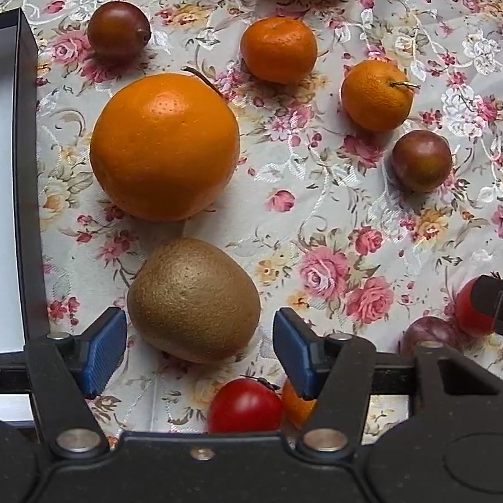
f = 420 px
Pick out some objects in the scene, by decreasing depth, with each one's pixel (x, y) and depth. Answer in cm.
- large orange: [277, 49], 20.5 cm
- large orange: [377, 95], 20.2 cm
- red cherry tomato: [471, 321], 18.8 cm
- red cherry tomato: [245, 405], 17.1 cm
- large orange: [297, 410], 17.1 cm
- brown kiwi: [190, 301], 16.1 cm
- large orange: [164, 147], 15.9 cm

